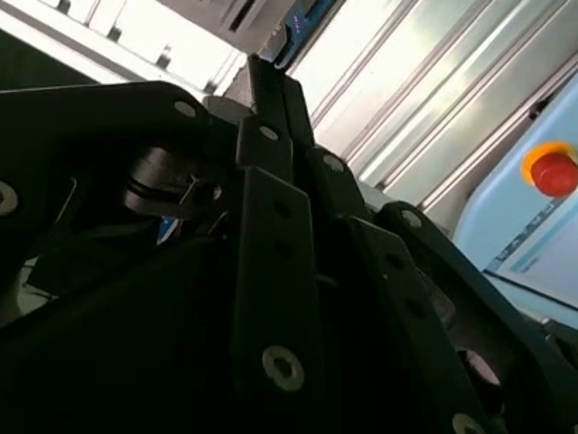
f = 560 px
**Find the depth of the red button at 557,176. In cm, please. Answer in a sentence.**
In this image, the depth of the red button at 557,176 is roughly 36.2 centimetres.

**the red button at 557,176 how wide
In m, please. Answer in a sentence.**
Width-wise, the red button at 557,176 comes in at 0.030 metres.

